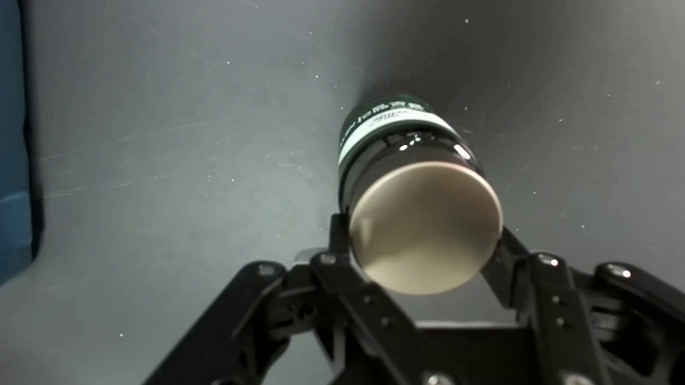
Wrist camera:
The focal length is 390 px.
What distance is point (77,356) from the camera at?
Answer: Approx. 14.3 inches
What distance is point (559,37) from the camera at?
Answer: Approx. 10.8 inches
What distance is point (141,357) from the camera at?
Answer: Approx. 14.2 inches
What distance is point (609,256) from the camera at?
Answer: Approx. 12.4 inches
